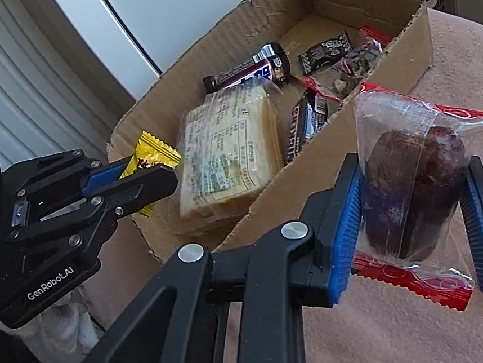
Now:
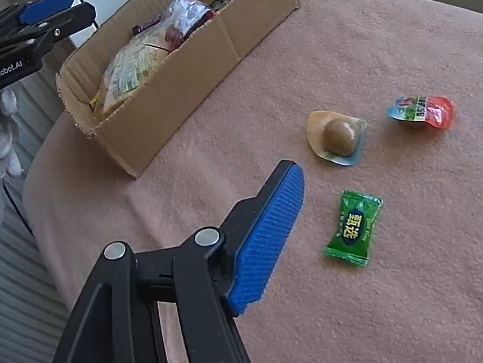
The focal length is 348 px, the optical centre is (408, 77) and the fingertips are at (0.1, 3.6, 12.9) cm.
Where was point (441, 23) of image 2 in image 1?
out of view
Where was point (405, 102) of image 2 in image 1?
out of view
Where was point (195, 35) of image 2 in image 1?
[317, 135]
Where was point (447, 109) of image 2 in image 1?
out of view
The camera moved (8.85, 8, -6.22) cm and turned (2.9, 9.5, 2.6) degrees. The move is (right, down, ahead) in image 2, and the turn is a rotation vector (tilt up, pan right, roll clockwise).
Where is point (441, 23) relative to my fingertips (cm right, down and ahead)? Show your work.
In image 1: out of view, so can't triangulate
Depth by eye ~ 31.6 cm
Right of the camera = (x - centre x) * depth / focal length = (441 - 408) * 31.6 / 348 = 3.0 cm
Down from the camera = (y - centre y) * depth / focal length = (23 - 77) * 31.6 / 348 = -4.9 cm
From the fingertips = (right, down, depth) - fingertips = (3.0, -4.9, 31.6) - (0.1, 3.6, 12.9) = (2.9, -8.5, 18.7) cm
Is that point where the fingertips would close? no
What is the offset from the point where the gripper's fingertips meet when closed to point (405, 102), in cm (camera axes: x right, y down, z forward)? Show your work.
In image 1: out of view, so can't triangulate
Depth by eye ~ 23.7 cm
Right of the camera = (x - centre x) * depth / focal length = (405 - 408) * 23.7 / 348 = -0.2 cm
Down from the camera = (y - centre y) * depth / focal length = (102 - 77) * 23.7 / 348 = 1.7 cm
From the fingertips = (right, down, depth) - fingertips = (-0.2, 1.7, 23.7) - (0.1, 3.6, 12.9) = (-0.3, -1.9, 10.8) cm
Is that point where the fingertips would close? no
